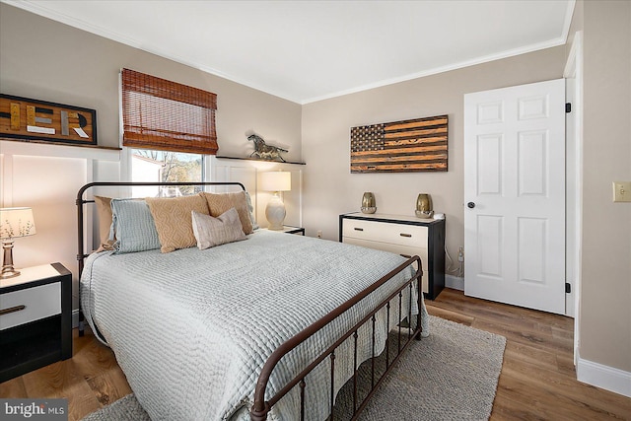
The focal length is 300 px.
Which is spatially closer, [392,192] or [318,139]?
[392,192]

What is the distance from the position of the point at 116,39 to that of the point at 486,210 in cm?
376

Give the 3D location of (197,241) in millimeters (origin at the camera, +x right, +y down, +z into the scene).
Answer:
(-934, 242, 2398)

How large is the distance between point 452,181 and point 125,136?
3.27 m

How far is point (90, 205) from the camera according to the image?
249 cm

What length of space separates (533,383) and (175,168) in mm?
3414

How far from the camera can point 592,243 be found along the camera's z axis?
1751 millimetres

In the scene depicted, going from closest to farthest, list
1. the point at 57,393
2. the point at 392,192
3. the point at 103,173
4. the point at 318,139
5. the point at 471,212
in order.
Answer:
the point at 57,393 < the point at 103,173 < the point at 471,212 < the point at 392,192 < the point at 318,139

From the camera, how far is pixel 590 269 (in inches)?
69.6

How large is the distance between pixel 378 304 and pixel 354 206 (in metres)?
2.54

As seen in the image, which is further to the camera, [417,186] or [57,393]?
[417,186]

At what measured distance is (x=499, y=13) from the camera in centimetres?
233

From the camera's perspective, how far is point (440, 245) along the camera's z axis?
327cm

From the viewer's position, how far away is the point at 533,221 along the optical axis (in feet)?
9.18

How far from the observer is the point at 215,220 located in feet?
8.22

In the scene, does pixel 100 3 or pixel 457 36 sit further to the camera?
pixel 457 36

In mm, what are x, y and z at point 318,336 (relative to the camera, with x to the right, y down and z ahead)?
(14, 515, 1234)

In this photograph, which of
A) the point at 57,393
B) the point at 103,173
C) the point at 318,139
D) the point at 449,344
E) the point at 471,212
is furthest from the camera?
the point at 318,139

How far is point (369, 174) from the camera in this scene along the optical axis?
156 inches

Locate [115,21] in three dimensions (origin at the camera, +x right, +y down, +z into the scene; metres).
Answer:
(-1.60, -1.52, 2.42)

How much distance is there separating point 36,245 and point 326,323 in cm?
242

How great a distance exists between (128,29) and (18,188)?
153 cm

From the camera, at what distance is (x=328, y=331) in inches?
50.8
